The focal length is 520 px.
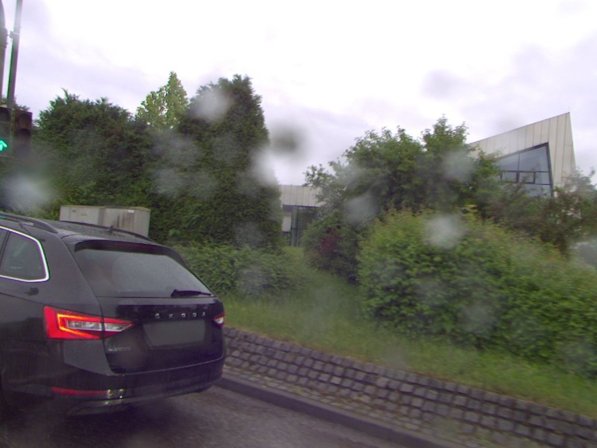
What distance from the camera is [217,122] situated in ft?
34.2

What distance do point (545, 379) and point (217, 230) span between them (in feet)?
20.0

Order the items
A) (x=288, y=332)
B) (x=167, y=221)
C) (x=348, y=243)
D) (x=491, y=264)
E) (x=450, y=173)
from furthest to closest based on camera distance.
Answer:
1. (x=348, y=243)
2. (x=450, y=173)
3. (x=167, y=221)
4. (x=491, y=264)
5. (x=288, y=332)

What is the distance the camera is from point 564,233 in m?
9.76

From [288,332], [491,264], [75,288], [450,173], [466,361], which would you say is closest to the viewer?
[75,288]

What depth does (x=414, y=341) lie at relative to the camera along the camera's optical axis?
6903 millimetres

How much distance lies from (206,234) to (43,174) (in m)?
4.43

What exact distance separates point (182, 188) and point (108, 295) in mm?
6922

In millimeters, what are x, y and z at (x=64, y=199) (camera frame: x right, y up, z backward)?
(-4916, 492, -11105)

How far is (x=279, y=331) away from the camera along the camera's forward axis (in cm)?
648

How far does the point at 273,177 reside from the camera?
34.6 feet

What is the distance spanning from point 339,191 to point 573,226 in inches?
275

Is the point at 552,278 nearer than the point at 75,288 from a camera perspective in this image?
No

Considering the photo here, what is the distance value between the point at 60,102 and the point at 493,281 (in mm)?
10293

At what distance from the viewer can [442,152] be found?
11336 mm

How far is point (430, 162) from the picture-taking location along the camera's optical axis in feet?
36.1

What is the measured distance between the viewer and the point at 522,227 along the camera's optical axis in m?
10.7

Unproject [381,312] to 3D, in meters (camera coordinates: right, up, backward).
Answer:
(1.17, -1.19, -7.33)

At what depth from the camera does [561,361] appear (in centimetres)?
626

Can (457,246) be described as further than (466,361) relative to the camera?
Yes

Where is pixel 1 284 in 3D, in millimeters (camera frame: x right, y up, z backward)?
(-2013, -397, -3567)

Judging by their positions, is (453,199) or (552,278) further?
(453,199)

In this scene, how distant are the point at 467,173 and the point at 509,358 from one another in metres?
5.71
